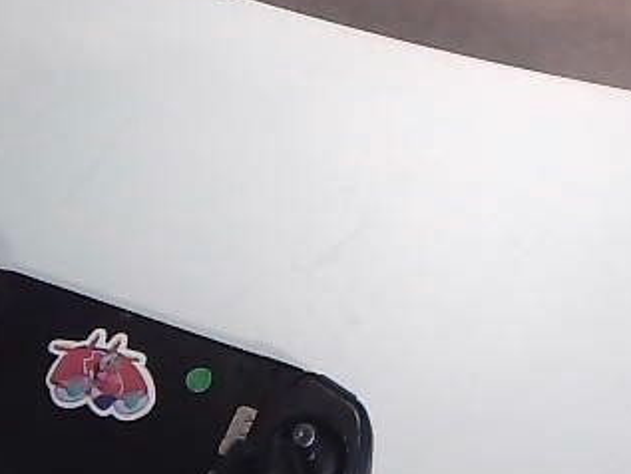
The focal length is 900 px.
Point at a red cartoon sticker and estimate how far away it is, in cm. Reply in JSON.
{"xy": [96, 373], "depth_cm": 35.3}
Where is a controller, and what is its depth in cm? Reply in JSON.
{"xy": [70, 403], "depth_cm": 34.7}
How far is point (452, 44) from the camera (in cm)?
139.6
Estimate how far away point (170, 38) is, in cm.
47.8
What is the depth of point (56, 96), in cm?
46.5
